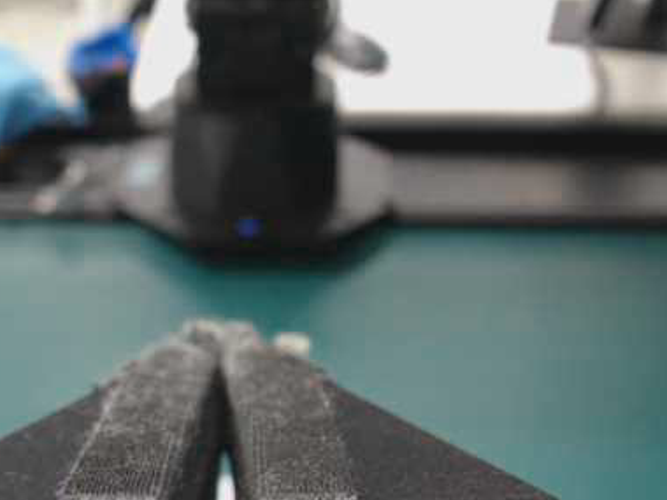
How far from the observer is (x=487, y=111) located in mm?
959

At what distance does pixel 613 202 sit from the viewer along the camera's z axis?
2.836 ft

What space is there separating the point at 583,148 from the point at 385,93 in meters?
0.170

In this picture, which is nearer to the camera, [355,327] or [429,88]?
[355,327]

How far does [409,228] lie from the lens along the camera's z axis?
2.714 ft

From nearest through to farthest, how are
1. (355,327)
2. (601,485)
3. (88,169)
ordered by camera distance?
(601,485) → (355,327) → (88,169)

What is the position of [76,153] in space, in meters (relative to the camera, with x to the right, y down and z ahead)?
(-0.199, -0.075, 0.876)

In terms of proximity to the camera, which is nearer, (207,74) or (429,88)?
(207,74)

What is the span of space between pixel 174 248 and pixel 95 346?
5.03 inches

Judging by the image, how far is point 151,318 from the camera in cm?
69.9

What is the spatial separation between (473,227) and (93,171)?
0.282 m

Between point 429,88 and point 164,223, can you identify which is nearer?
point 164,223

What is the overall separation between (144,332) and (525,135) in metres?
0.411

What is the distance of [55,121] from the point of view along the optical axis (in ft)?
2.920

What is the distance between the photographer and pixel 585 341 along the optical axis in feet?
2.337

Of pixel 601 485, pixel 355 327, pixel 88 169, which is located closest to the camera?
pixel 601 485

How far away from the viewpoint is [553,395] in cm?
66.0

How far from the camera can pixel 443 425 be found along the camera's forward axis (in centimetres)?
63.0

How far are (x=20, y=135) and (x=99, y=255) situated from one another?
6.63 inches

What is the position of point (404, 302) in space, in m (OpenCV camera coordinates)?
(0.045, 0.034, 0.737)

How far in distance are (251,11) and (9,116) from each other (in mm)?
260

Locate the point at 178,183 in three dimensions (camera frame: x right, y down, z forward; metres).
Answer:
(-0.105, -0.045, 0.772)

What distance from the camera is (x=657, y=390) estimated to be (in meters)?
0.673
